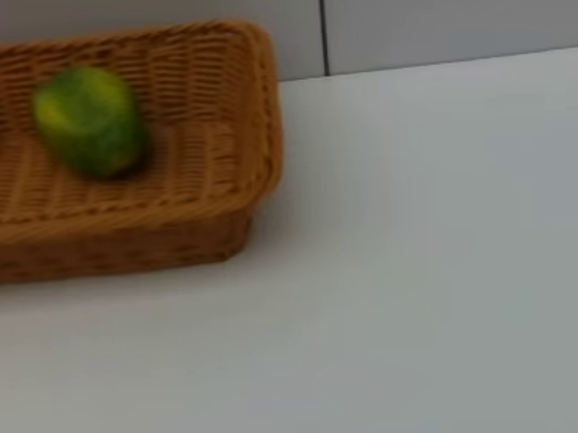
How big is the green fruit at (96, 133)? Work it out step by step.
True size ≈ 6.9 cm
Opposite edges: (65, 70), (116, 174)
Size in the image = √((116 - 65)² + (174 - 70)²) = 116 px
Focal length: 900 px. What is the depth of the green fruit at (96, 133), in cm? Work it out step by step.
Distance from the camera = focal length × true size / size in the image = 900 × 6.9 / 116 = 53.5 cm
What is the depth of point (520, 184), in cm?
57.2
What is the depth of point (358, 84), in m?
0.666
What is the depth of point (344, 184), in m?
0.586
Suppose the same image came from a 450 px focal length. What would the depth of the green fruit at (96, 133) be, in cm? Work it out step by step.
Distance from the camera = focal length × true size / size in the image = 450 × 6.9 / 116 = 26.8 cm
